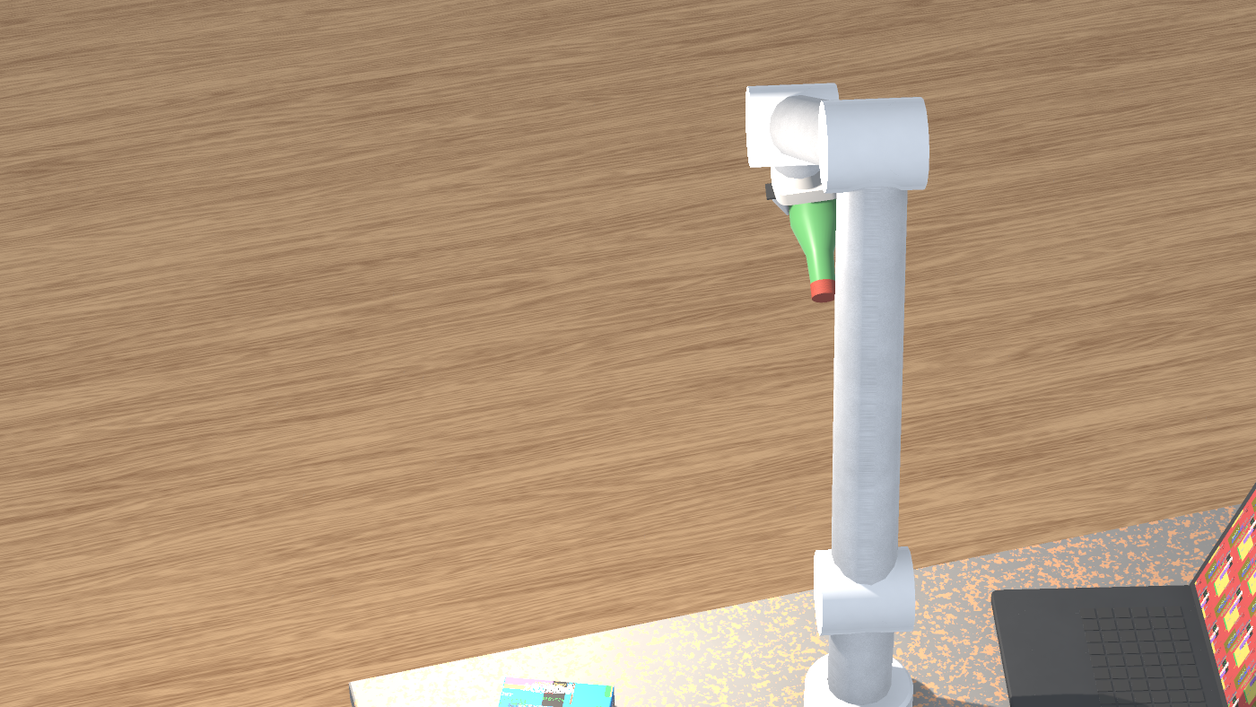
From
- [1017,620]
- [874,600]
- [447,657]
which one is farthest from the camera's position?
[447,657]

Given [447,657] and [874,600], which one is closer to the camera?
[874,600]

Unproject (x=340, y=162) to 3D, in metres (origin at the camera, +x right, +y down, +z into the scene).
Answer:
(-0.544, -0.361, 5.259)

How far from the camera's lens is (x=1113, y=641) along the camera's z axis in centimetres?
302.8

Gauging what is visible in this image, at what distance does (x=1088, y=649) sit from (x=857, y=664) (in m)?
0.292

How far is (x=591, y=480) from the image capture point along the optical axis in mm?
4507

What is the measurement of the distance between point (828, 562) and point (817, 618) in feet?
0.243

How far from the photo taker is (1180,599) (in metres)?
3.081

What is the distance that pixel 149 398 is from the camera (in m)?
4.693

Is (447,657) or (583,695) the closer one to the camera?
(583,695)

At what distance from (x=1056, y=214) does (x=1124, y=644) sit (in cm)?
215.5

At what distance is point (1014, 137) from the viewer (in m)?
5.295

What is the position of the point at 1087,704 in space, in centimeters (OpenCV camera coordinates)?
(48.9, 37.3, 295.3)

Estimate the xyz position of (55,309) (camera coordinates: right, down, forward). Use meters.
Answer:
(-1.010, -0.078, 4.901)

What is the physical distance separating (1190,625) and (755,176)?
227.7cm

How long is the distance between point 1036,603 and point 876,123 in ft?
2.373

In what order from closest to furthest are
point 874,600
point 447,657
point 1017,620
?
point 874,600, point 1017,620, point 447,657

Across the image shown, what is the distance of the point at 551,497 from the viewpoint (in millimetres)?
4474

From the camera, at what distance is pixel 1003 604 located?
3079 mm

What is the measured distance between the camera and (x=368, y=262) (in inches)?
196.84

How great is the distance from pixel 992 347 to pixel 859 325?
6.952 feet

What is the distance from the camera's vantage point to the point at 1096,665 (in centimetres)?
299.9
